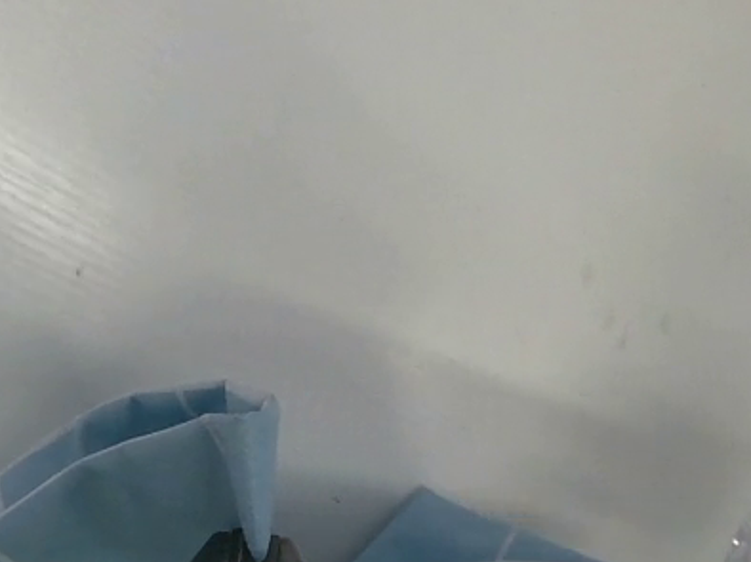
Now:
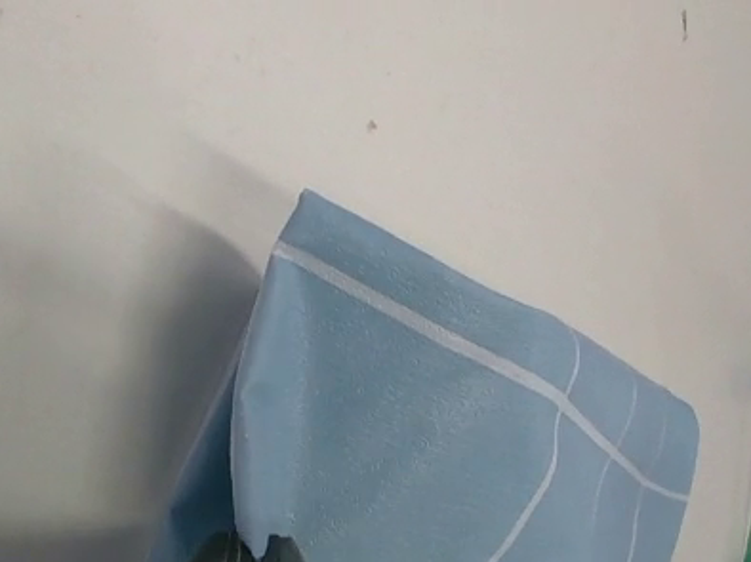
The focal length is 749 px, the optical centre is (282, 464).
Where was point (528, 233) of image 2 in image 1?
[420, 58]
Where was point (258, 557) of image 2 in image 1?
on the gripper
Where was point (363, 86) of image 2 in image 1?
out of view
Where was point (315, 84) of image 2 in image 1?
out of view
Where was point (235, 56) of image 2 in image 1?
out of view
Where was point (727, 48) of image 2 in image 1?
out of view
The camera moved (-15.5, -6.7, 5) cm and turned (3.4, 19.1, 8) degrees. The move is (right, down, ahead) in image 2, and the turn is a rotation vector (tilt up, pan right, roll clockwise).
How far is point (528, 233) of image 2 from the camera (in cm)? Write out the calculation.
Match in image 1: (420, 58)
Lens distortion: small
With the camera's turn undone = (420, 58) rotated by (-3.4, -19.1, -8) degrees = (114, 114)
Disparity in x = 114 - 528 = -414 px
Pixels from centre = 114 - 282 = -168 px
Depth = (focal length · move right - pixels from centre · move ahead) / disparity = (749 · (-15.5) - (-168) · 5) / (-414) = (-11609.5 - (-840)) / (-414) = -10769.5 / (-414) = 26.0 cm
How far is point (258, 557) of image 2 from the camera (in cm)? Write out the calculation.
Match in image 1: it moves with the camera, so can't triangulate
Estimated depth ≈ 13.4 cm
